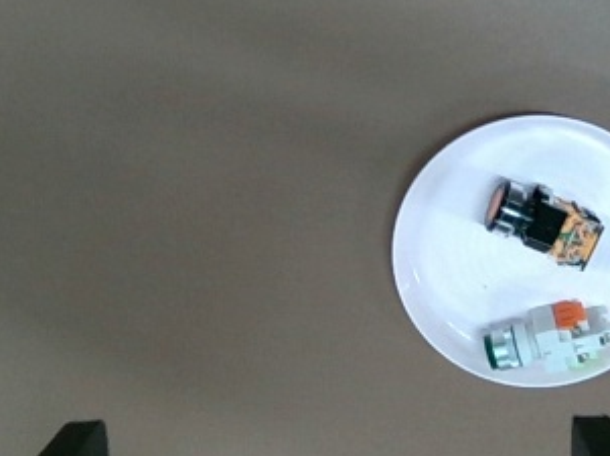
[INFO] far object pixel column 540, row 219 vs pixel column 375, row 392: Pixel column 375, row 392.
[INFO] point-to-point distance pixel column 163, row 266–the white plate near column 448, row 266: 198mm.
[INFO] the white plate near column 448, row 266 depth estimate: 519mm.
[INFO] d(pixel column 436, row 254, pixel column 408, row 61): 128mm.
